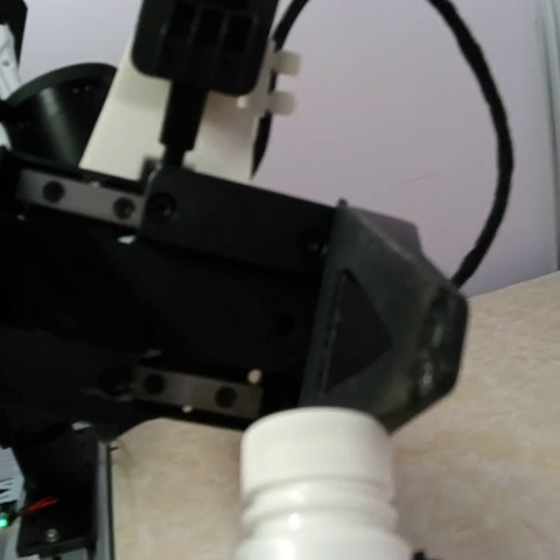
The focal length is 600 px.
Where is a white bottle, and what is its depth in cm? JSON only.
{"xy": [317, 477], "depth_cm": 8.6}
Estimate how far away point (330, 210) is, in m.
0.157
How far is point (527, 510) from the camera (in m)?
0.414
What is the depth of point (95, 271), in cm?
14.7
